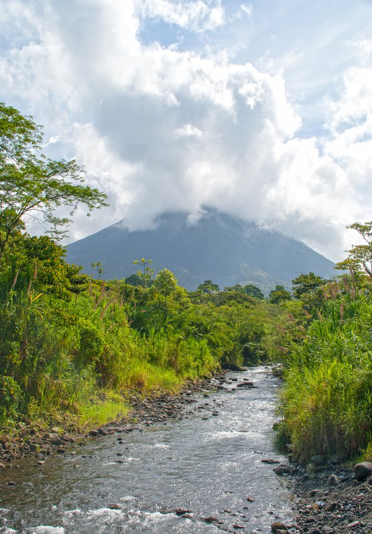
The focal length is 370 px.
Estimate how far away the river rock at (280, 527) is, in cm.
583.6
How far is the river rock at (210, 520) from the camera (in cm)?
620.3
